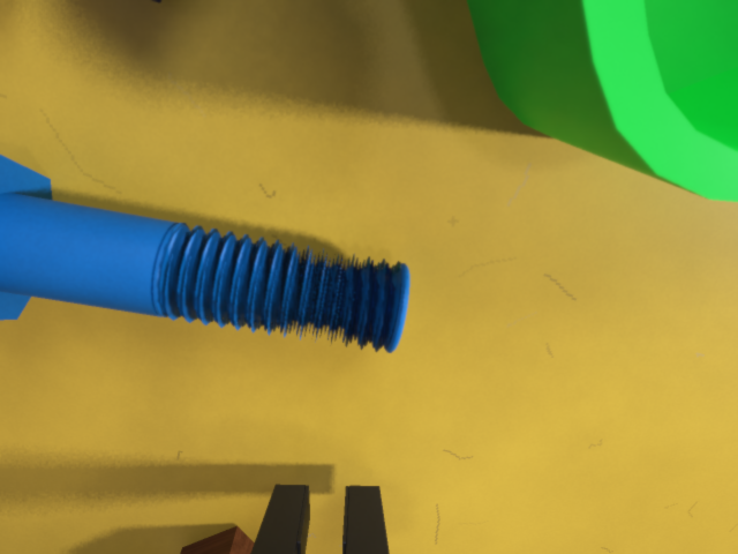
[INFO] fingertip-to-bolt at x=183, y=270 lateral offset (inches; count left as positive): 0.9
[INFO] TCP lateral offset to the spot at x=251, y=421 (inches; positive means left): 0.8
[INFO] the spot at x=465, y=302 alignment move from the gripper axis (inches; positive means left and up): -1.4, 2.4
[INFO] the spot at x=388, y=503 lateral side relative to the gripper: right
